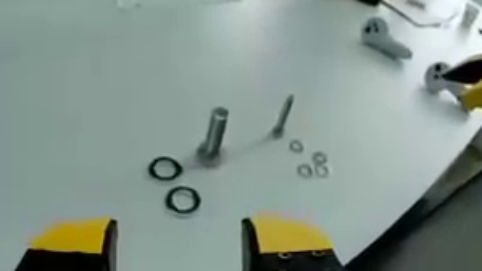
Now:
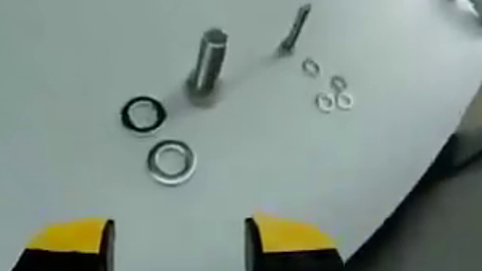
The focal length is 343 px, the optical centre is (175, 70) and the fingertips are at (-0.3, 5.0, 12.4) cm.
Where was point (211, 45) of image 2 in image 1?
[217, 118]
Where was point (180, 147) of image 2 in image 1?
[190, 192]
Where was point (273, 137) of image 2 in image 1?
[262, 192]
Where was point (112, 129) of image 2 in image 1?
[138, 176]
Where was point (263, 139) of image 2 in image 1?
[254, 192]
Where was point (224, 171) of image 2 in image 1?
[224, 212]
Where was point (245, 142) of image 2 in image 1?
[240, 193]
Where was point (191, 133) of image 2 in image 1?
[199, 183]
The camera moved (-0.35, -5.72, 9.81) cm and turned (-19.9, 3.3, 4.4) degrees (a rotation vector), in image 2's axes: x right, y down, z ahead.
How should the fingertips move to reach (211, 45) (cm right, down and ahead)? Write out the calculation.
In image 1: (217, 118)
Lens distortion: small
Corrected for the turn = (217, 118) rotated by (19.9, -3.3, -4.4) degrees = (196, -5)
Shift in y = -5 - 45 = -50 px
Pixels from centre = -5 - 70 = -75 px
Depth = (focal length * move down - pixels from centre * move ahead) / shift = (343 * (-5.72) - (-75) * 9.81) / (-50) = (-1961.96 - (-735.75)) / (-50) = -1226.21 / (-50) = 24.5 cm
Right of the camera = (x - centre x) * depth / focal length = (211 - 175) * 24.5 / 343 = 2.6 cm
Down from the camera = (y - centre y) * depth / focal length = (45 - 70) * 24.5 / 343 = -1.8 cm
From the fingertips = (right, down, depth) - fingertips = (2.6, -1.8, 24.5) - (-0.3, 5.0, 12.4) = (2.9, -6.8, 12.1) cm
Between the fingers? no
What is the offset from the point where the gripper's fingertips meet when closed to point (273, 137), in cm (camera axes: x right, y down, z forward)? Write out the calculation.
In image 1: (262, 192)
Lens distortion: too large to triangulate
Depth ~ 27.5 cm
Right of the camera ~ 8.2 cm
Down from the camera ~ 5.7 cm
From the fingertips = (right, down, depth) - fingertips = (8.2, 5.7, 27.5) - (-0.3, 5.0, 12.4) = (8.5, 0.7, 15.1) cm
Between the fingers? no
